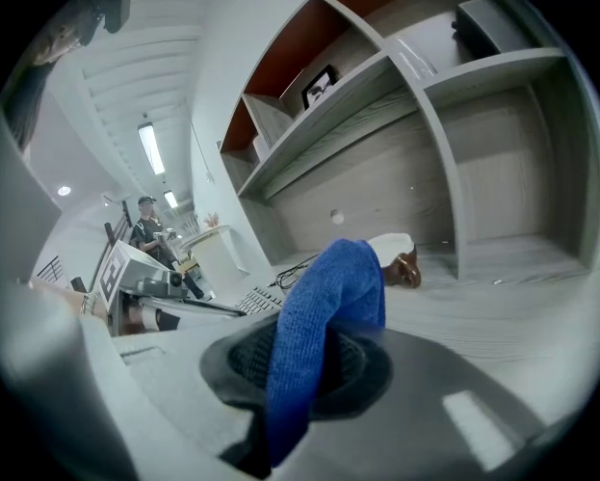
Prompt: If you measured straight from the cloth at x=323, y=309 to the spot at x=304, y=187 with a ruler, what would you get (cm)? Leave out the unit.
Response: 46.1

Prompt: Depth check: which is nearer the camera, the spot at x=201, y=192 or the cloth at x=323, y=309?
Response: cloth at x=323, y=309

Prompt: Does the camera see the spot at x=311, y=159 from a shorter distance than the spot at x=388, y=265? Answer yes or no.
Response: No.

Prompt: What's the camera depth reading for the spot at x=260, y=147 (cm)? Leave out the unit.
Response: 38.7

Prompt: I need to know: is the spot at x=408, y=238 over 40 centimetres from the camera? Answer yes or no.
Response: No.

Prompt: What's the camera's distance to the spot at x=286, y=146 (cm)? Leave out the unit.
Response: 31.2

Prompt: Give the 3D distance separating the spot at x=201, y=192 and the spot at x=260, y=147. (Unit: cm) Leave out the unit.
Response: 231.3

